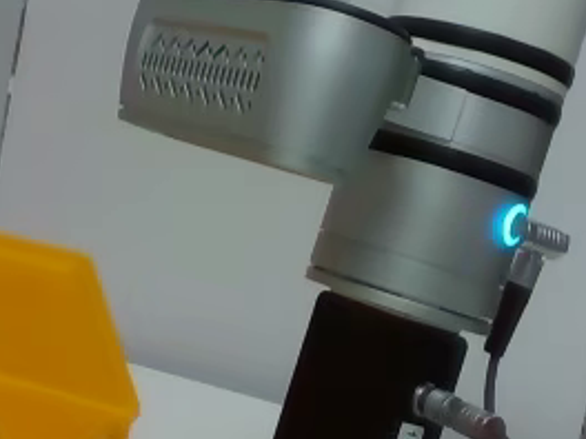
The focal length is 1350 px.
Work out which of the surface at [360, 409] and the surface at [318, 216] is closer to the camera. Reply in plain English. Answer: For the surface at [360, 409] versus the surface at [318, 216], closer to the camera is the surface at [360, 409].
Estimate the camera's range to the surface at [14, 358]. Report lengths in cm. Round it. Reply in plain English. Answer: The surface at [14, 358] is at a depth of 57 cm.
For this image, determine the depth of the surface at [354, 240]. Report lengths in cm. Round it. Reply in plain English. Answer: Measured from the camera, the surface at [354, 240] is 40 cm away.
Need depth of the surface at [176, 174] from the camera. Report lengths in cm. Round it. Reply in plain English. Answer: In camera coordinates, the surface at [176, 174] has a depth of 87 cm.
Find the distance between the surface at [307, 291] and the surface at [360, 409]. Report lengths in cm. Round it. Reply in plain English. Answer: The segment joining the surface at [307, 291] and the surface at [360, 409] has a length of 47 cm.
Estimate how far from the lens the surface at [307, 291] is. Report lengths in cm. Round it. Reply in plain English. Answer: The z-distance from the camera to the surface at [307, 291] is 86 cm.
